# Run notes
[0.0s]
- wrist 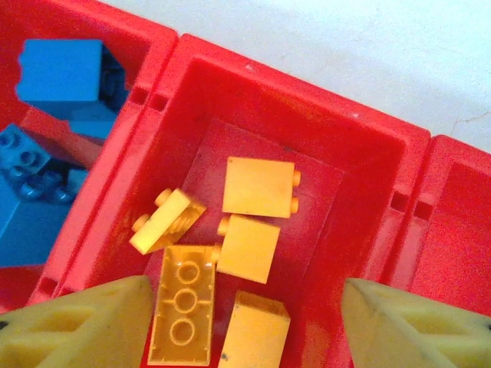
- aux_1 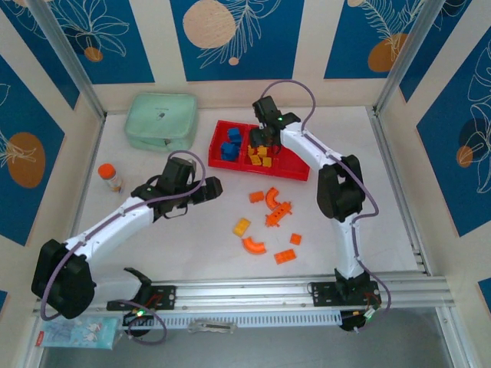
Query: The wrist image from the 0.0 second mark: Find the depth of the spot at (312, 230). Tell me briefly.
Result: The spot at (312, 230) sits about 198 mm away.
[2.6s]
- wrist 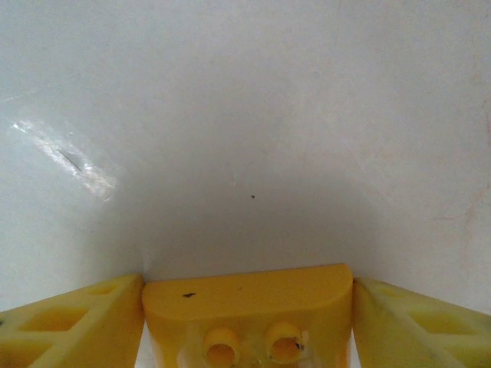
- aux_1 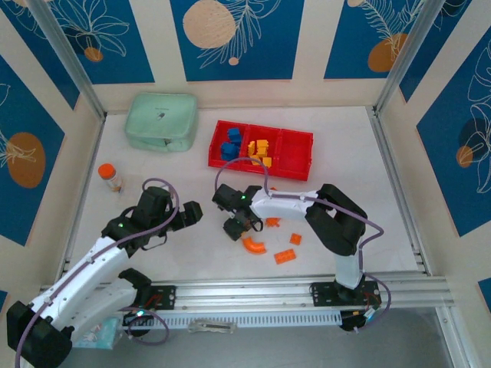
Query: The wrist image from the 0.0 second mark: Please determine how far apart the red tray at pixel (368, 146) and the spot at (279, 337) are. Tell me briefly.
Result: I get 111 mm.
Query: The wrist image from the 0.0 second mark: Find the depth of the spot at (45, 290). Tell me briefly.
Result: The depth is 123 mm.
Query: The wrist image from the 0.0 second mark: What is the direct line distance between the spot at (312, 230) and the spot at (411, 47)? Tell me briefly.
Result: I'd say 150 mm.
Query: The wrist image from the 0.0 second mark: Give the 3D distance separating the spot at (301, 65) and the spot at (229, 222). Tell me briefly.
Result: Best guess: 125 mm.
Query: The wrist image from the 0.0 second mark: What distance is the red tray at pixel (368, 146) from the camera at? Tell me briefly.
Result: The red tray at pixel (368, 146) sits about 147 mm away.
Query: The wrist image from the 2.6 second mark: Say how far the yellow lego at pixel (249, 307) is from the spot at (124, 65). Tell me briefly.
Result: approx 70 mm
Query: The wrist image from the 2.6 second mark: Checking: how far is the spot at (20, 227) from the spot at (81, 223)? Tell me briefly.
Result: Approximately 18 mm.
